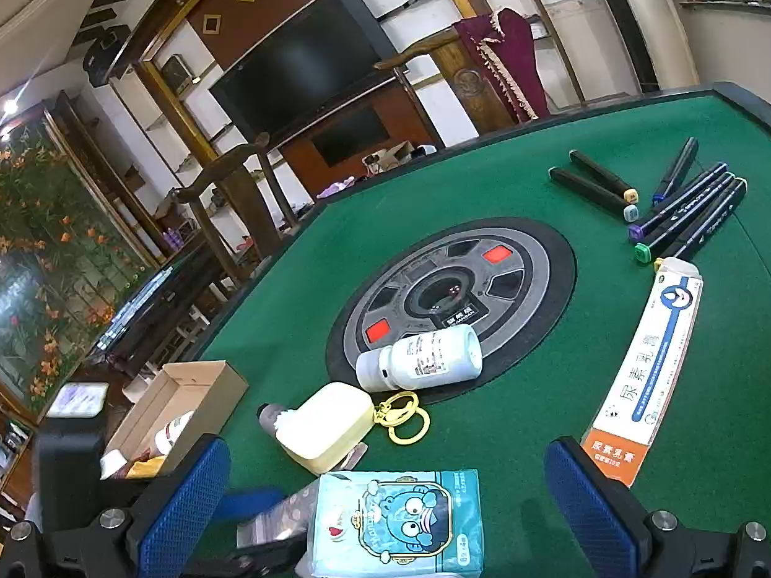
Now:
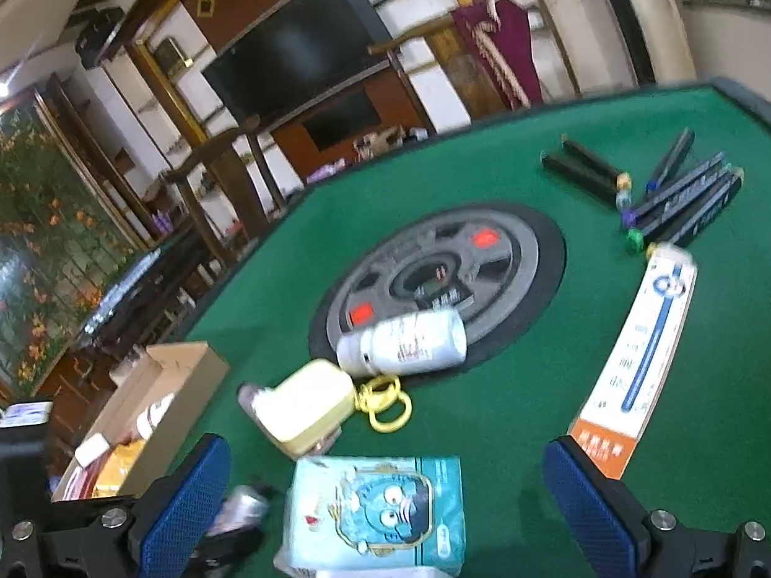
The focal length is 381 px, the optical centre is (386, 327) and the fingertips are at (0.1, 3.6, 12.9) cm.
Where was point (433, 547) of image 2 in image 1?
[453, 555]
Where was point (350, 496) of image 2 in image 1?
[372, 508]
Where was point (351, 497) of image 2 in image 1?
[373, 509]
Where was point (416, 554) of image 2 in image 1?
[437, 562]
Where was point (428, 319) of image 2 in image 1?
[444, 335]
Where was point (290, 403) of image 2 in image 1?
[311, 422]
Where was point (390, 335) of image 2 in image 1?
[407, 351]
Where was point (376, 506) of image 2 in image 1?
[398, 517]
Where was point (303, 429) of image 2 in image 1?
[326, 448]
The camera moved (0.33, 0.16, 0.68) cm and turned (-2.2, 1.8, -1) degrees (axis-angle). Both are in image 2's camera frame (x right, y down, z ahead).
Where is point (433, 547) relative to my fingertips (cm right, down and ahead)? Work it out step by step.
Same point in image 1: (453, 555)
Lens distortion: too large to triangulate
Estimated depth ≈ 13.6 cm
Right of the camera ≈ 1.9 cm
Down from the camera ≈ 9.0 cm
From the fingertips = (right, down, depth) − fingertips = (1.9, 9.0, 13.6) − (0.1, 3.6, 12.9) = (1.8, 5.4, 0.7) cm
Between the fingers? no
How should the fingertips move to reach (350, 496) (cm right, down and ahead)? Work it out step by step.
Same point in image 1: (372, 508)
Lens distortion: small
Without the rotation = (372, 508) rotated by (2.2, -1.8, 1) degrees = (357, 490)
Shift in x = 357 − 350 = 7 px, too small to triangulate
Estimated depth ≈ 15.6 cm
Right of the camera ≈ -1.6 cm
Down from the camera ≈ 7.5 cm
From the fingertips = (right, down, depth) − fingertips = (-1.6, 7.5, 15.6) − (0.1, 3.6, 12.9) = (-1.7, 3.9, 2.7) cm
Between the fingers? no
